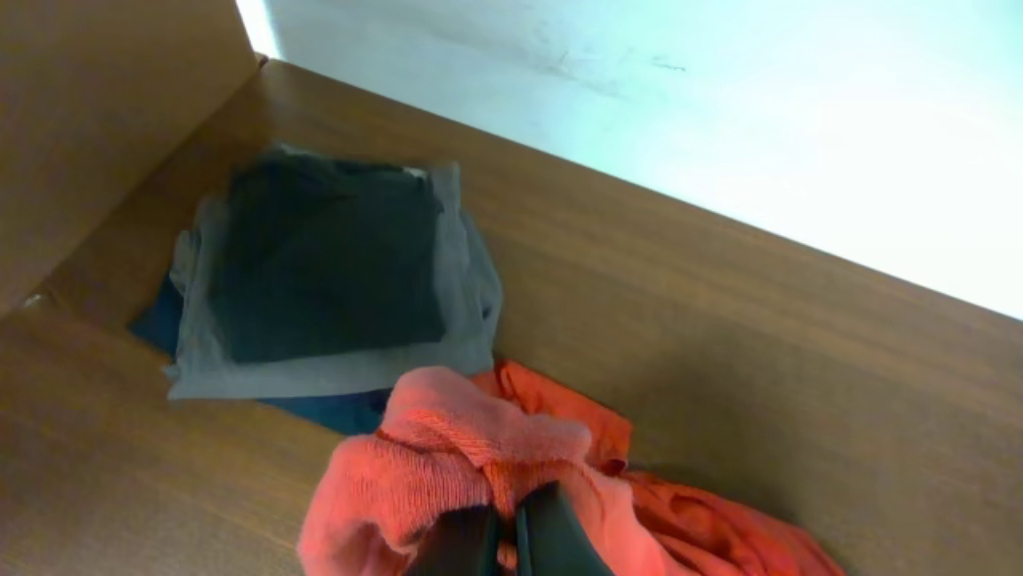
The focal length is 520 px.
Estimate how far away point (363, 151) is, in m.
0.657
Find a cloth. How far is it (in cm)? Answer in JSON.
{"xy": [208, 375], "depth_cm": 41.0}
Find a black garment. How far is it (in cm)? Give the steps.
Pixel: (322, 290)
Edge pixels: (222, 258), (432, 249)
Apparent size = √((432 - 222)² + (258 - 249)²) = 210 px
True size ≈ 17.6 cm
Distance from the camera = focal length × true size / apparent size = 520 × 17.6 / 210 = 43.6 cm
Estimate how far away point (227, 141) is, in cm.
64.1
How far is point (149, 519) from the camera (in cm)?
42.9
